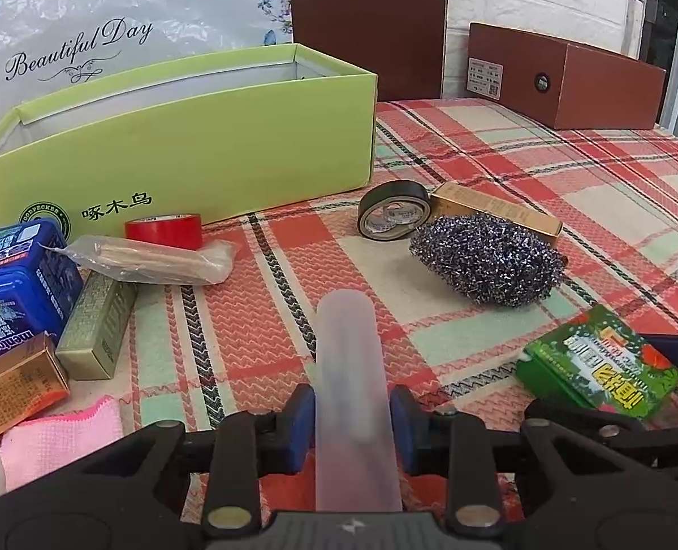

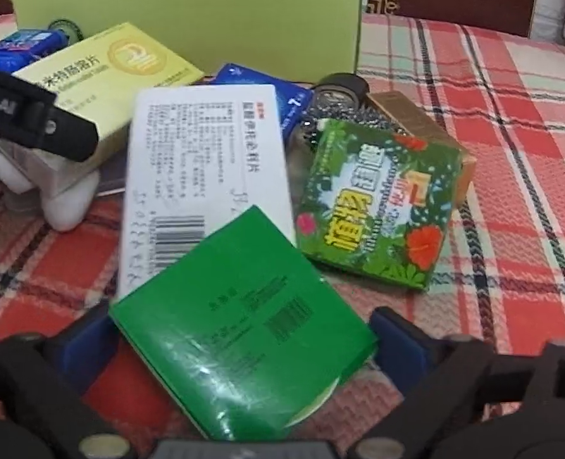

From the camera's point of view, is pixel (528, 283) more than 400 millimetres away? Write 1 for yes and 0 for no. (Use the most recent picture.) 0
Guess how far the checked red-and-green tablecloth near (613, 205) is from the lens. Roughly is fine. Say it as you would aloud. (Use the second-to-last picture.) three hundred four millimetres
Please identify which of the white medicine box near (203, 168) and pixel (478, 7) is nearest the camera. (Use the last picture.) the white medicine box near (203, 168)
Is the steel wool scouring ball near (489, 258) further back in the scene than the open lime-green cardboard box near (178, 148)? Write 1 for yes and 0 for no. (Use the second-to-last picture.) 0
